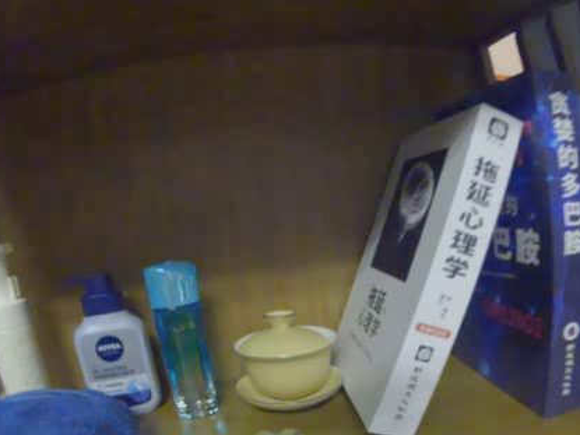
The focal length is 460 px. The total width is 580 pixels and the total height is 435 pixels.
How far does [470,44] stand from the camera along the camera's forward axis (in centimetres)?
42.7

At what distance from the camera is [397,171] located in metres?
0.400

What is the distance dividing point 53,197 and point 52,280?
0.091 meters

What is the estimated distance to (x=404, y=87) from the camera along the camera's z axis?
43.8cm

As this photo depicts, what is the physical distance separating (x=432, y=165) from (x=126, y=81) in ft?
0.985

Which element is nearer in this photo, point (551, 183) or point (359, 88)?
point (551, 183)

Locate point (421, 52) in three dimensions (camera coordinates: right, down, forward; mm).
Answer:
(130, -205, 441)

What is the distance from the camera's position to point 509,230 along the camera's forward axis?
29.9 centimetres

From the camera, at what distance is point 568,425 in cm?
22.9

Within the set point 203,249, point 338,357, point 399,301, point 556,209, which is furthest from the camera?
point 203,249

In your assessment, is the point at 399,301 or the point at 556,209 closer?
the point at 556,209

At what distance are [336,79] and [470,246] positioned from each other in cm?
25.4

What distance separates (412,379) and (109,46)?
392 mm

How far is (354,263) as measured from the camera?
0.425 m

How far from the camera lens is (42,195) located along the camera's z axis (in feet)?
1.327

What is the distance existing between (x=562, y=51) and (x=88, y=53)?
15.44 inches

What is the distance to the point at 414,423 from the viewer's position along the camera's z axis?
254 mm

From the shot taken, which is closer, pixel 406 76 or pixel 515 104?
pixel 515 104

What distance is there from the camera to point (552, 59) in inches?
12.28

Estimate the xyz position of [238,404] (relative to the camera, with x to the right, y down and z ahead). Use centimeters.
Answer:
(-4.5, 17.3, 34.3)

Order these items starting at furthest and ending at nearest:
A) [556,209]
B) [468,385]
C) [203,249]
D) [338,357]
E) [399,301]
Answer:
[203,249], [338,357], [468,385], [399,301], [556,209]

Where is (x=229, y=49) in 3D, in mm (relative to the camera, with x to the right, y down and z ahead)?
(-60, -191, 422)

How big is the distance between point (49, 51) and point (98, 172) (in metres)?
0.145
